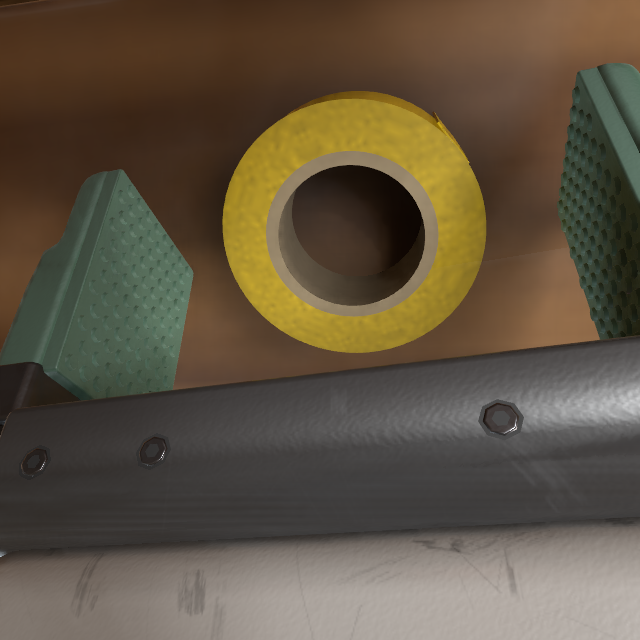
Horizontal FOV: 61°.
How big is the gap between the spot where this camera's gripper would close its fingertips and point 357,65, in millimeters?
30

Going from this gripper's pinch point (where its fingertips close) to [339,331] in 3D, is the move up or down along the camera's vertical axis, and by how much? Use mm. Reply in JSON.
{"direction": "down", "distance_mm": 33}

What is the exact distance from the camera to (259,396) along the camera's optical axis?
0.234 feet

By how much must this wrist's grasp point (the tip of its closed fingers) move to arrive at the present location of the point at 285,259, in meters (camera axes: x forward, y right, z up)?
(0.008, -0.015, -0.015)

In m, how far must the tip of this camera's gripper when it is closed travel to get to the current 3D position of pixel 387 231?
0.02

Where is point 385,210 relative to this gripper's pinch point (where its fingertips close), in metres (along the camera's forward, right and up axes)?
(0.017, 0.011, -0.001)

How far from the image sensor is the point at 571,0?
0.12 metres

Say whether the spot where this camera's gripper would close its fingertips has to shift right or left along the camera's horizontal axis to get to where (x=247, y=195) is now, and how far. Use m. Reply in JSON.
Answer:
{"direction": "left", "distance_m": 0.023}

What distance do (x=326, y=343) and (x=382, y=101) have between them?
60mm

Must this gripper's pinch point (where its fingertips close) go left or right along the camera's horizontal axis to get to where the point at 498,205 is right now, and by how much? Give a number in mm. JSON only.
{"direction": "right", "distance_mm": 39}

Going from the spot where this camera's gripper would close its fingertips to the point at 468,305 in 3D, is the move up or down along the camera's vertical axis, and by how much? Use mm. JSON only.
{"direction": "down", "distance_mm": 26}

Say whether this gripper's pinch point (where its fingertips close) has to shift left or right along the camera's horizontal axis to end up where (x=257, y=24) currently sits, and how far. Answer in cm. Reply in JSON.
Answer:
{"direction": "left", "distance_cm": 2.1}

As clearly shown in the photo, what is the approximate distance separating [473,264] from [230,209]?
59mm

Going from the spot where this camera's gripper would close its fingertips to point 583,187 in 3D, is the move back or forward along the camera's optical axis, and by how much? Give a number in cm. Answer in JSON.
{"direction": "back", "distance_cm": 2.2}

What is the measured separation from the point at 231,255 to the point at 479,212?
0.06 meters

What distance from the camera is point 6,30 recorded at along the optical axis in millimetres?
136

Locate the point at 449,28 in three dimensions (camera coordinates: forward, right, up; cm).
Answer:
(12.4, 2.9, 6.6)

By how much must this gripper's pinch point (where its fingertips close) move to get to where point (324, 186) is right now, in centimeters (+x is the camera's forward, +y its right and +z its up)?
(1.6, -0.5, 0.5)

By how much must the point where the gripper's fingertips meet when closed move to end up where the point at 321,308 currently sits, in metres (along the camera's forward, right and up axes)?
(0.011, -0.006, -0.027)

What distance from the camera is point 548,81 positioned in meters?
0.13
